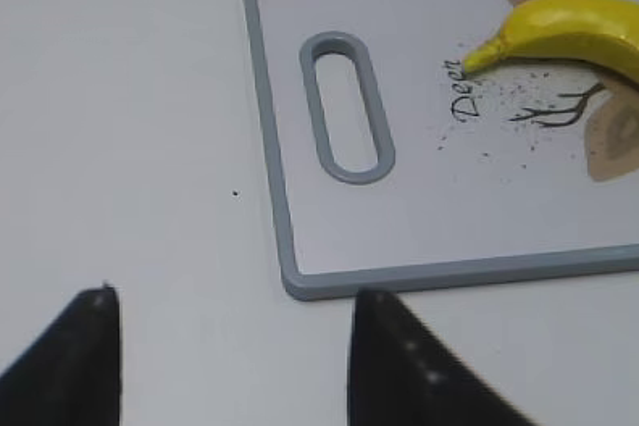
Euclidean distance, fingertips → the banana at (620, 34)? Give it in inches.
approx 13.8 in
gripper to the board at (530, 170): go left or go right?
That's right.
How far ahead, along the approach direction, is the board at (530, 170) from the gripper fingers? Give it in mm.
251 mm.
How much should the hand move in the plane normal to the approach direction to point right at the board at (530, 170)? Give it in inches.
Shift 5.8 in to the right and 3.1 in down.
